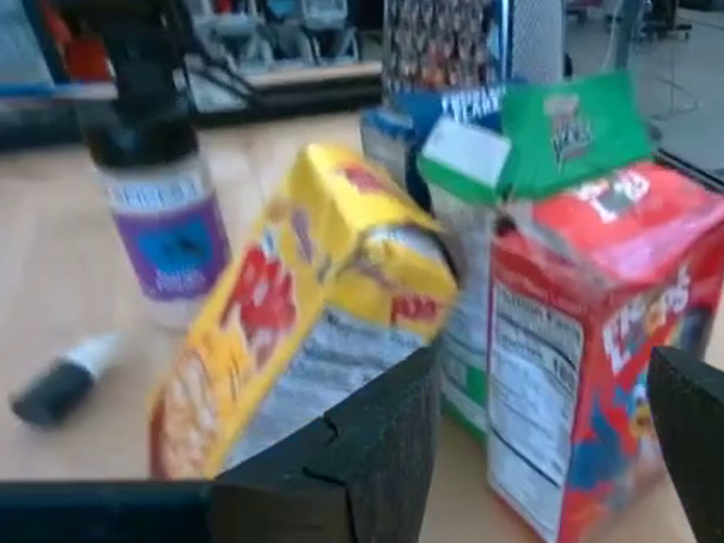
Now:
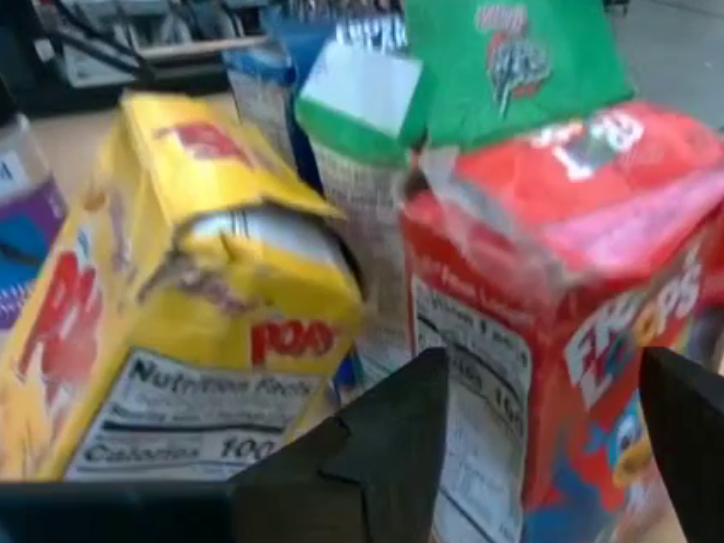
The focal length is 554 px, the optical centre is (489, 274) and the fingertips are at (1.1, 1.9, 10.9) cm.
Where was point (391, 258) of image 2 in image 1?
[480, 266]
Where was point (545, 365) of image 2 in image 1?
[592, 340]
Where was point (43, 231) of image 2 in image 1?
[210, 230]
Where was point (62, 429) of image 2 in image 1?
[272, 356]
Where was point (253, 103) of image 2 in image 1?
[378, 148]
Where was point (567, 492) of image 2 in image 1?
[600, 433]
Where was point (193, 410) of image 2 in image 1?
[351, 350]
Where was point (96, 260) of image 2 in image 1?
[281, 253]
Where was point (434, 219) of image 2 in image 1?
[520, 246]
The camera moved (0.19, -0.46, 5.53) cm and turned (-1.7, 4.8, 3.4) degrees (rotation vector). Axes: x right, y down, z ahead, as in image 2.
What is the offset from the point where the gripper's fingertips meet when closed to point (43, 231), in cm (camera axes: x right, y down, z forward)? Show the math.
Same point in image 1: (210, 230)
Lens distortion: small
Without the rotation = (210, 230) rotated by (1.7, -4.8, -3.4) degrees = (146, 230)
Shift in x = 146 - 43 = 103 px
Pixels from centre = 146 - 489 = -343 px
Depth = (focal length × move right - pixels from centre × move ahead) / shift = (554 × 0.19 - (-343) × 5.53) / 103 = (105.26 - (-1896.79)) / 103 = 2002.05 / 103 = 19.4 cm
Right of the camera ≈ -15.8 cm
Down from the camera ≈ -1.5 cm
Offset = (right, down, depth) - fingertips = (-15.8, -1.5, 19.4) - (1.1, 1.9, 10.9) = (-16.9, -3.4, 8.5) cm
Between the fingers? no
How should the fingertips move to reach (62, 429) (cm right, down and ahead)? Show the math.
Same point in image 1: (272, 356)
Lens distortion: small
Without the rotation = (272, 356) rotated by (1.7, -4.8, -3.4) degrees = (223, 357)
Shift in x = 223 - 62 = 161 px
Pixels from centre = 223 - 489 = -266 px
Depth = (focal length × move right - pixels from centre × move ahead) / shift = (554 × 0.19 - (-266) × 5.53) / 161 = (105.26 - (-1470.98)) / 161 = 1576.24 / 161 = 9.8 cm
Right of the camera = (x - centre x) × depth / focal length = (62 - 489) × 9.8 / 554 = -7.6 cm
Down from the camera = (y - centre y) × depth / focal length = (429 - 274) × 9.8 / 554 = 2.7 cm
Offset = (right, down, depth) - fingertips = (-7.6, 2.7, 9.8) - (1.1, 1.9, 10.9) = (-8.7, 0.8, -1.1) cm
Between the fingers? no
